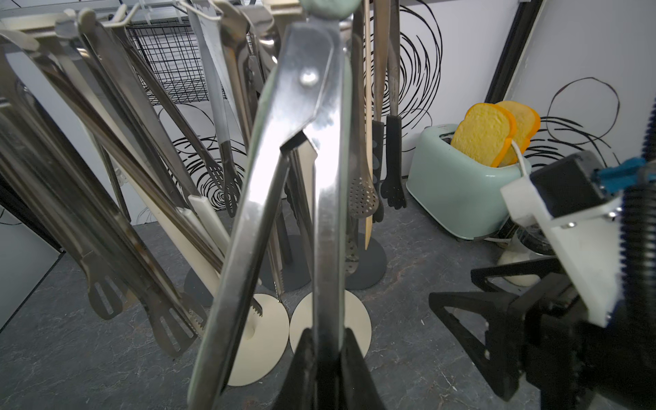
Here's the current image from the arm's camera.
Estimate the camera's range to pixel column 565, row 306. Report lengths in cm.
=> Approx. 14.0 centimeters.
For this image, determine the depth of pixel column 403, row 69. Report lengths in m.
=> Approx. 0.549 meters.
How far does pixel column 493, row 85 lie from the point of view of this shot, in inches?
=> Approx. 23.6 inches.
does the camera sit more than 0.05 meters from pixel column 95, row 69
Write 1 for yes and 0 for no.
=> 1
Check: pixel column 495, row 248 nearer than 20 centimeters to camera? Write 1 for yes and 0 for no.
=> 0
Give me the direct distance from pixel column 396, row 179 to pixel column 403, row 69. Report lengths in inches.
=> Approx. 14.8 inches.
